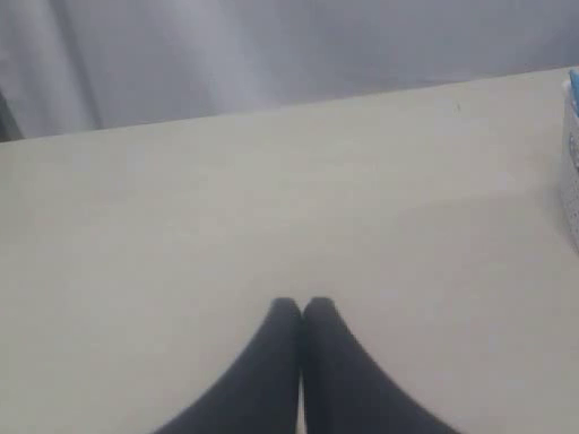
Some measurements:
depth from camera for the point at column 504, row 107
Around 24.6 inches.
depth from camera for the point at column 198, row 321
Around 15.7 inches.
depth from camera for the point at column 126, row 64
Around 27.3 inches.
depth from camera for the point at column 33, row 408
Around 14.0 inches.
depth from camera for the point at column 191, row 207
Around 20.7 inches.
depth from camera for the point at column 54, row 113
Around 28.6 inches.
